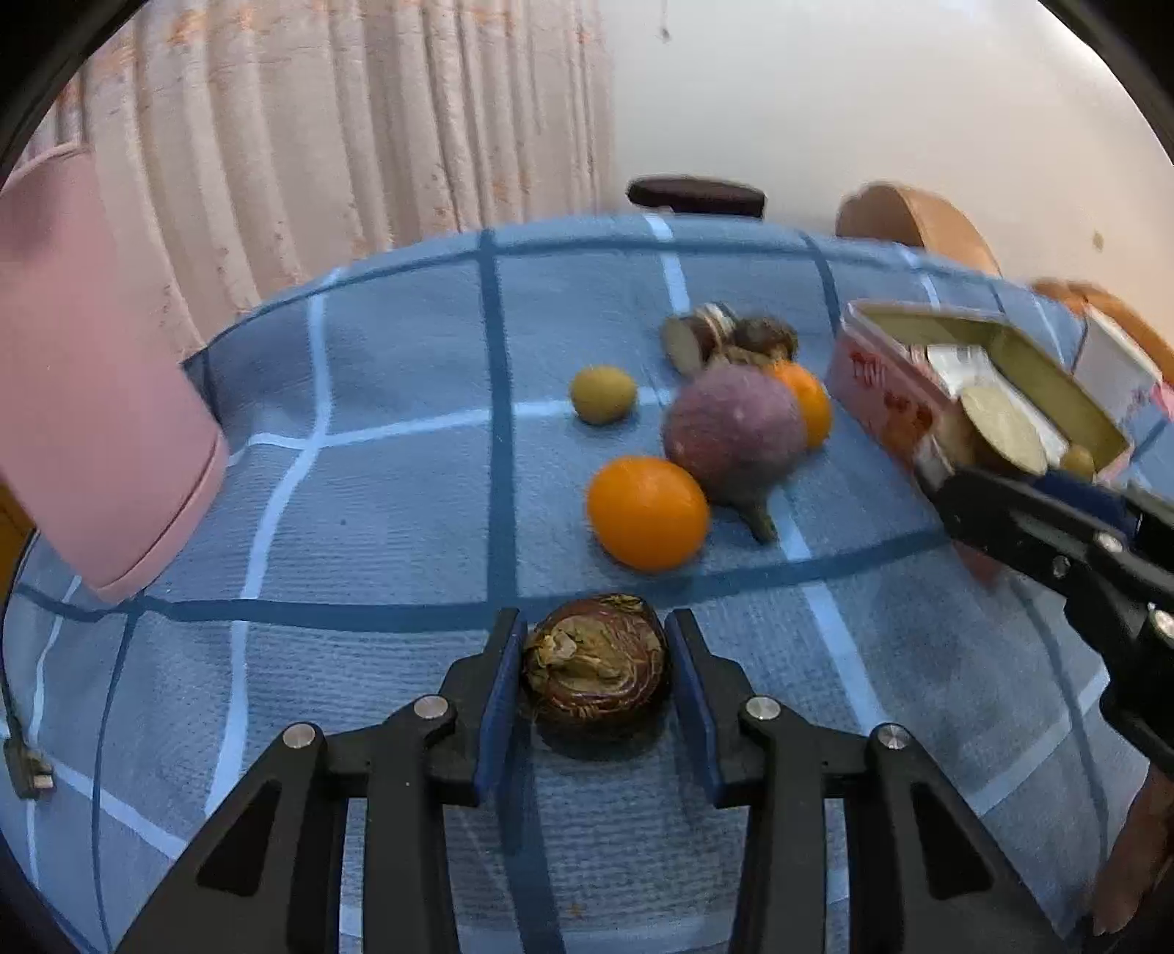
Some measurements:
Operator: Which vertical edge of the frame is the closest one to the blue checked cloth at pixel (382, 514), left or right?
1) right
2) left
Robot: 2
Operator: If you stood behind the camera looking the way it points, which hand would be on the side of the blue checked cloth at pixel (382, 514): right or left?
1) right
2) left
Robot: 2
